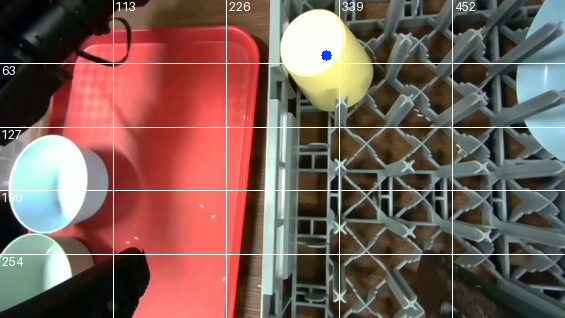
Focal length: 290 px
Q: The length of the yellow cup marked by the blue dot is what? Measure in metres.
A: 0.100
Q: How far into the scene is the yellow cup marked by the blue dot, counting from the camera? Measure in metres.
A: 0.233
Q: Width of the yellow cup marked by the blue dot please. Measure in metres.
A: 0.062
